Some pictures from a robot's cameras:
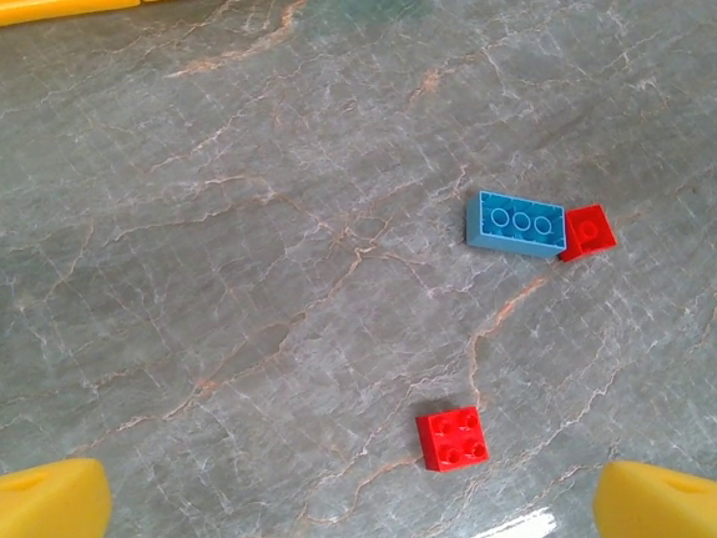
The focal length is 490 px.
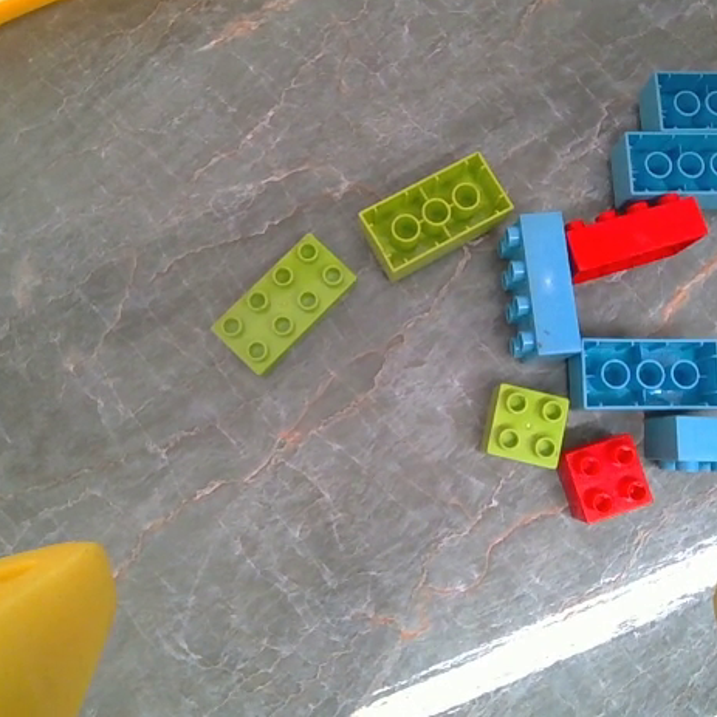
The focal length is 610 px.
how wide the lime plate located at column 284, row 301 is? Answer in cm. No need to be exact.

3 cm

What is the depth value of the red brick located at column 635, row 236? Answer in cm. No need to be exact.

27 cm

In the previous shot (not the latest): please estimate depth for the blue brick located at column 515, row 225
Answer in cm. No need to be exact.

32 cm

